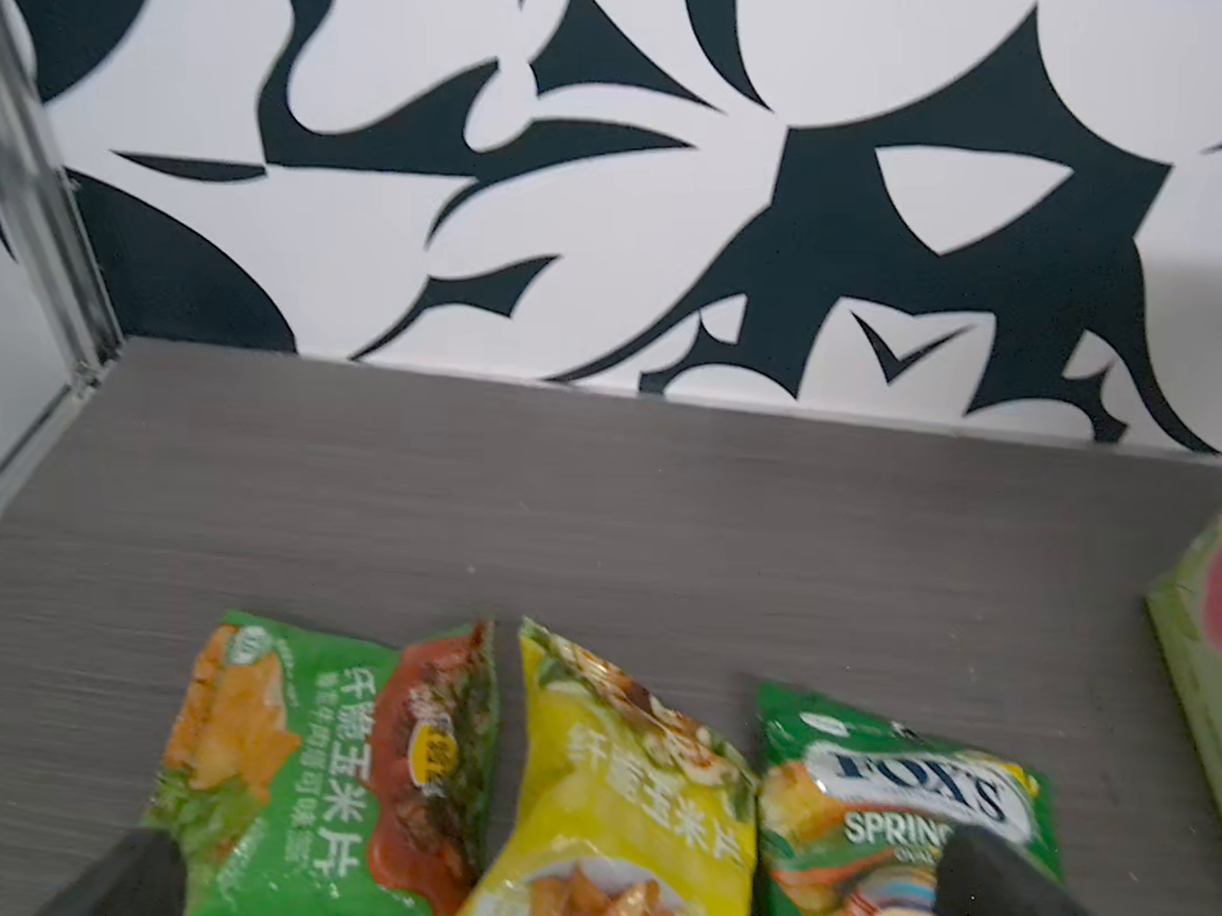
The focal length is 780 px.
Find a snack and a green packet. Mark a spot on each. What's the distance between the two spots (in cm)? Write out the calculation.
Snack: pixel (325, 779), depth ≈ 32.0 cm
Green packet: pixel (873, 790), depth ≈ 32.9 cm
Gap across the image ≈ 22.9 cm
Depth gap = 32.9 − 32.0 = 0.9 cm
Total distance = √(gap across the image² + depth gap²) = √(22.9² + 0.9²) = 22.9 cm
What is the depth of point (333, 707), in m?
0.350
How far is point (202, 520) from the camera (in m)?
0.453
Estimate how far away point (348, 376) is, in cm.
55.4
